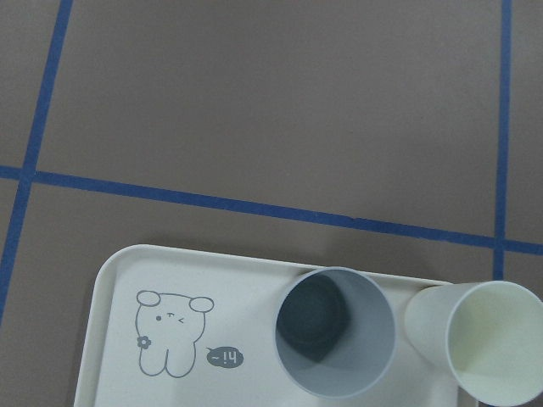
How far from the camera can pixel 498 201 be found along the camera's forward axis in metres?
0.351

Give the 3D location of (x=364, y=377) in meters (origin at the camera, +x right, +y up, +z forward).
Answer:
(0.058, -0.107, 0.246)

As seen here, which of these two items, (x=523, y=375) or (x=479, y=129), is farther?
(x=479, y=129)

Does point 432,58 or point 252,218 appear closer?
point 252,218

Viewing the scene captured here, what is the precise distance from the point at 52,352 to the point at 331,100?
0.303 metres

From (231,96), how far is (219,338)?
0.201m

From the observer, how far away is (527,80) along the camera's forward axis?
0.371 meters

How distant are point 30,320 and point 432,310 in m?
0.297

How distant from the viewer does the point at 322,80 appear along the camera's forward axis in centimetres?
35.0

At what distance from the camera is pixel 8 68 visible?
12.67 inches

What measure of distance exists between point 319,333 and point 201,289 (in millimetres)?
100

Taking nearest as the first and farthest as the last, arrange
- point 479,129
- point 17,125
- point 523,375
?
1. point 523,375
2. point 17,125
3. point 479,129

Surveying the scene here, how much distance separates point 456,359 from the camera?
31.3 centimetres

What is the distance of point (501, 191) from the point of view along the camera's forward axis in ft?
1.158

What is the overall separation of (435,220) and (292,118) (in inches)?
6.01

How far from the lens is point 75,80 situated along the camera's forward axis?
326 millimetres

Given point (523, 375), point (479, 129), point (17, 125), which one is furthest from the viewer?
point (479, 129)

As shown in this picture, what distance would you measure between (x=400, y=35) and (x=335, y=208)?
174 millimetres

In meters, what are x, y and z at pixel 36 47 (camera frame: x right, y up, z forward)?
(-0.196, 0.132, 0.327)

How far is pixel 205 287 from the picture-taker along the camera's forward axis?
313 mm

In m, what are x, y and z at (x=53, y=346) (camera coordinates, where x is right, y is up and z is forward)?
(-0.166, -0.107, 0.298)

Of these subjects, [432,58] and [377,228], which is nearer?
[377,228]

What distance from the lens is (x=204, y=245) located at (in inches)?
12.60
